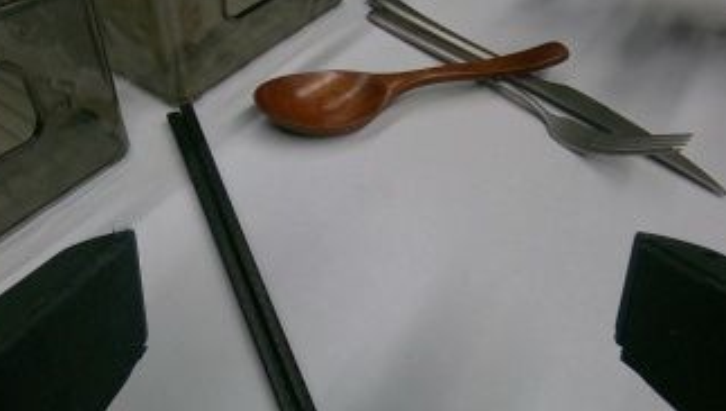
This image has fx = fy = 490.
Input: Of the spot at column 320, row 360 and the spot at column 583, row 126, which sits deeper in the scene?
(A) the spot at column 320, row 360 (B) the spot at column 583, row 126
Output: (B) the spot at column 583, row 126
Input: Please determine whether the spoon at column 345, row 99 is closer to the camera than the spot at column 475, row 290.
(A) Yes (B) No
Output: (B) No
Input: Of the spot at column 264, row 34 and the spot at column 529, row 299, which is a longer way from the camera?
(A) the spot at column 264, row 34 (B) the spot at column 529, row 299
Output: (A) the spot at column 264, row 34
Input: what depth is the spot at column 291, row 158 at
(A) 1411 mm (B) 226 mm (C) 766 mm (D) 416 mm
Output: (B) 226 mm
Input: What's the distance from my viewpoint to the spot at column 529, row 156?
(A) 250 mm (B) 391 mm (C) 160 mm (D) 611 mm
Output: (A) 250 mm
